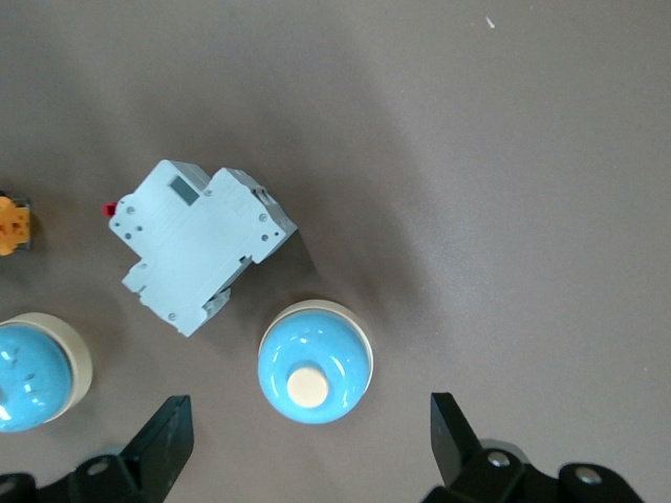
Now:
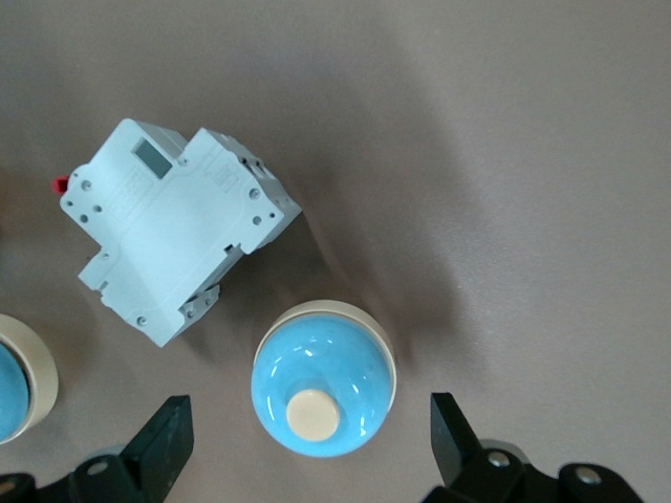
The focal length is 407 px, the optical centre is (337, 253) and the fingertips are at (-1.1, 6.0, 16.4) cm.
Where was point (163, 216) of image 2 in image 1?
[191, 234]
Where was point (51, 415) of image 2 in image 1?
[86, 398]
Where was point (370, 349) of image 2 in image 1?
[352, 337]
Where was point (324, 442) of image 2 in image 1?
[316, 411]
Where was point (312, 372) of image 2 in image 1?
[306, 355]
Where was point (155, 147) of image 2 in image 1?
[186, 181]
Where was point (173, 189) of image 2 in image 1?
[199, 213]
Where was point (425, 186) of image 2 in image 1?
[395, 202]
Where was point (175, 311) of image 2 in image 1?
[199, 308]
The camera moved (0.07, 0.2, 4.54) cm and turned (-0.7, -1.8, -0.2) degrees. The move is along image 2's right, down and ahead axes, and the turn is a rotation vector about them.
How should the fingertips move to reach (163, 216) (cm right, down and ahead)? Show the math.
In image 1: (191, 234)
Lens distortion: small
Without the rotation = (191, 234) rotated by (0.7, 1.8, 0.2) degrees = (205, 229)
Parallax in x = 205 - 163 = 42 px
Pixels from centre = 205 - 337 = -132 px
Depth = (focal length · move right - pixels from centre · move ahead) / parallax = (407 · 0.07 - (-132) · 4.54) / 42 = (28.49 - (-599.28)) / 42 = 627.77 / 42 = 14.9 cm
Right of the camera = (x - centre x) · depth / focal length = (163 - 337) · 14.9 / 407 = -6.4 cm
Down from the camera = (y - centre y) · depth / focal length = (216 - 253) · 14.9 / 407 = -1.4 cm
From the fingertips = (right, down, depth) - fingertips = (-6.4, -1.4, 14.9) - (-1.1, 6.0, 16.4) = (-5.3, -7.4, -1.5) cm
Between the fingers? no
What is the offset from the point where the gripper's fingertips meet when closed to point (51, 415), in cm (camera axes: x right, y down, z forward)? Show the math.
In image 1: (86, 398)
Lens distortion: small
Without the rotation = (86, 398) rotated by (0.7, 1.8, 0.2) degrees = (104, 389)
Parallax in x = 104 - 51 = 53 px
Pixels from centre = 104 - 337 = -233 px
Depth = (focal length · move right - pixels from centre · move ahead) / parallax = (407 · 0.07 - (-233) · 4.54) / 53 = (28.49 - (-1057.82)) / 53 = 1086.31 / 53 = 20.5 cm
Right of the camera ≈ -14.6 cm
Down from the camera ≈ 8.3 cm
From the fingertips = (right, down, depth) - fingertips = (-14.6, 8.3, 20.5) - (-1.1, 6.0, 16.4) = (-13.5, 2.3, 4.1) cm
Between the fingers? no
